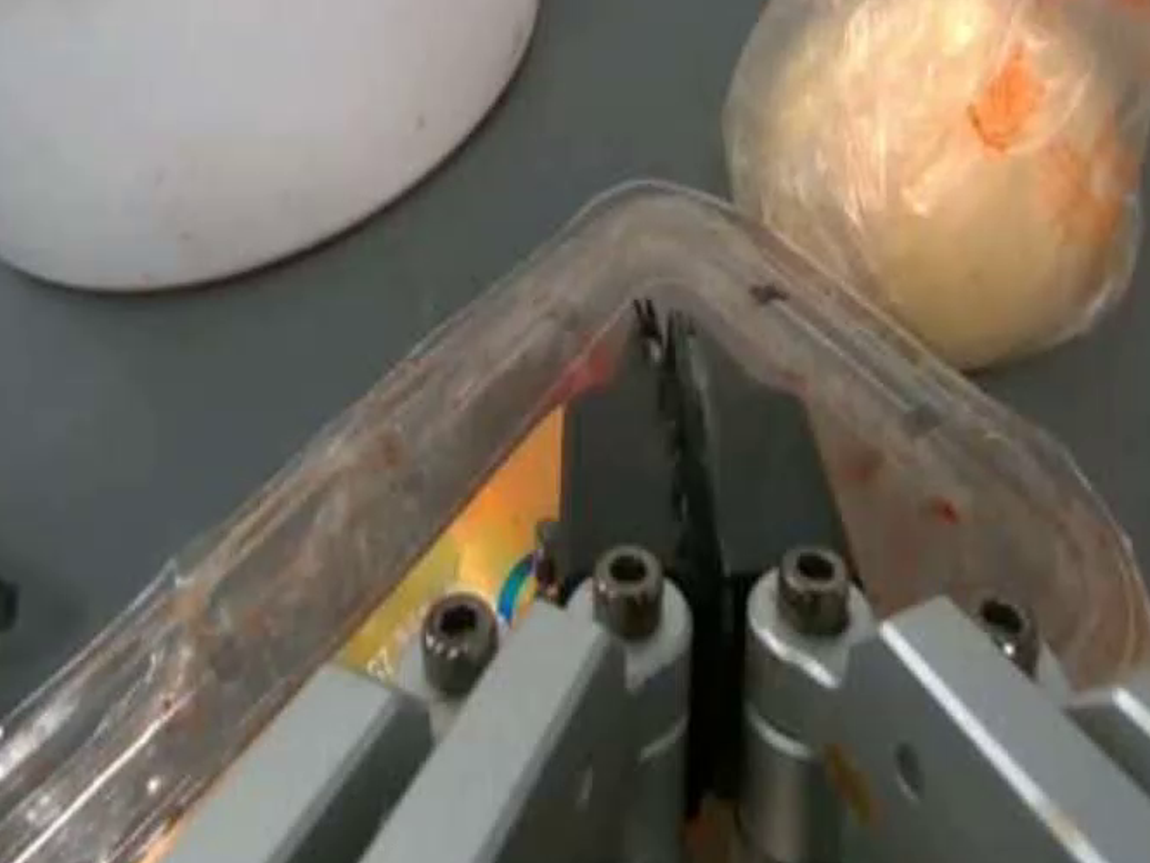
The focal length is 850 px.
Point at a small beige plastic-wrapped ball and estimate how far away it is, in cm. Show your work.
Position in the image: (948, 85)
Edge pixels: (728, 107), (1140, 164)
Size in pixels = sqrt((1140 - 728)**2 + (164 - 107)**2) = 416 px
True size ~ 8.4 cm
Distance from the camera = focal length * true size / size in pixels = 850 * 8.4 / 416 = 17.2 cm
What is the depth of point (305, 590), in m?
0.170
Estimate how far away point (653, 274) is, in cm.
20.1
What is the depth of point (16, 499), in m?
0.191
